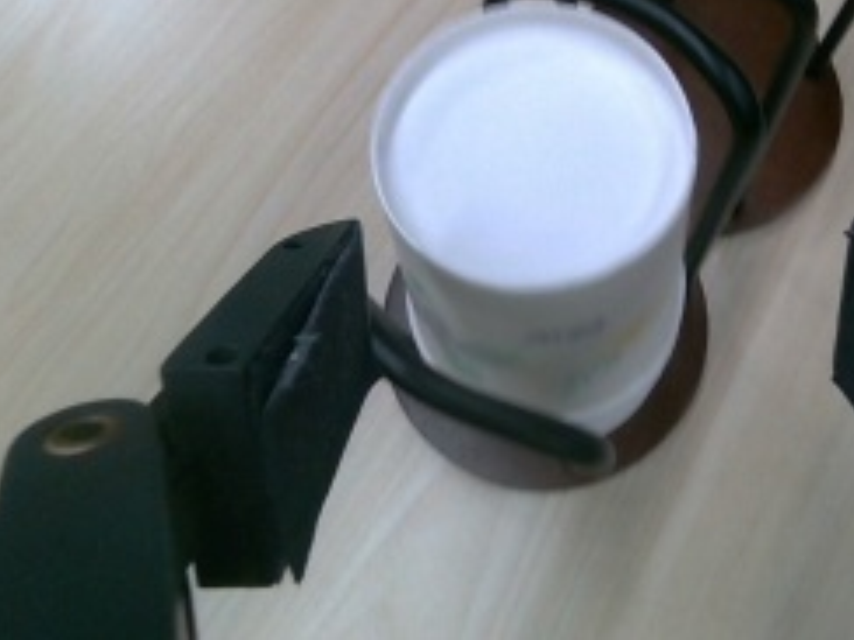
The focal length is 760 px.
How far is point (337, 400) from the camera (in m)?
0.086
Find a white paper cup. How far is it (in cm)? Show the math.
Pixel: (533, 134)
Edges: (384, 200), (684, 226)
Size in pixels = √((684 − 384)² + (226 − 200)²) = 301 px
Actual size ≈ 5.3 cm
Distance = focal length × actual size / size in pixels = 760 × 5.3 / 301 = 13.4 cm
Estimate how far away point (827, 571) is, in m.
0.229
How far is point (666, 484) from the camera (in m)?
0.240
